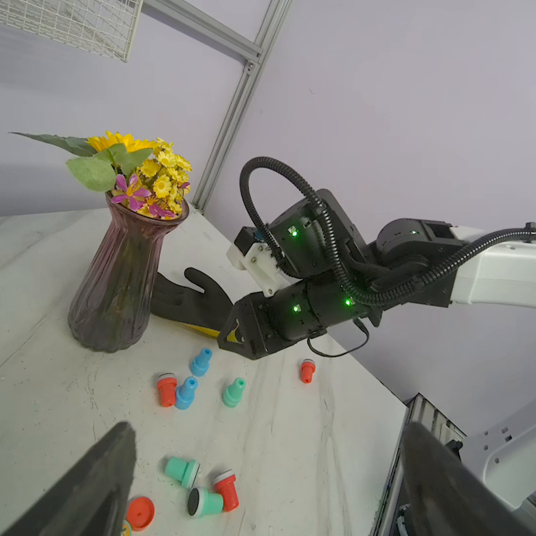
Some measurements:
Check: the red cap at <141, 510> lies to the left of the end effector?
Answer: Yes.
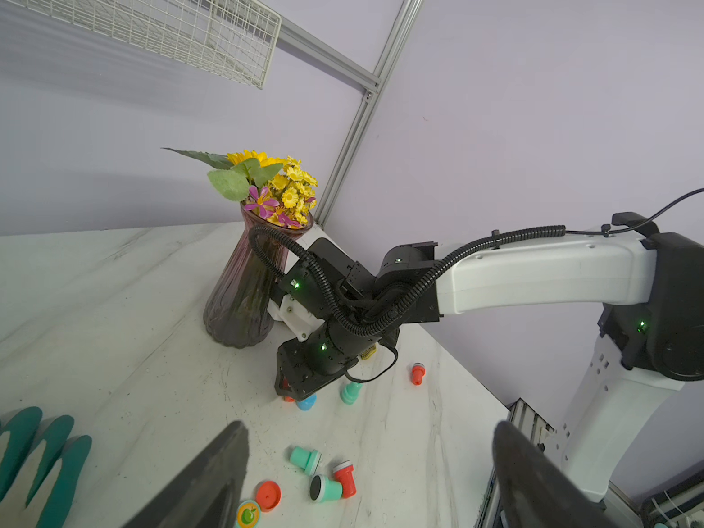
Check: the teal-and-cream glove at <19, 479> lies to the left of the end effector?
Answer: Yes.
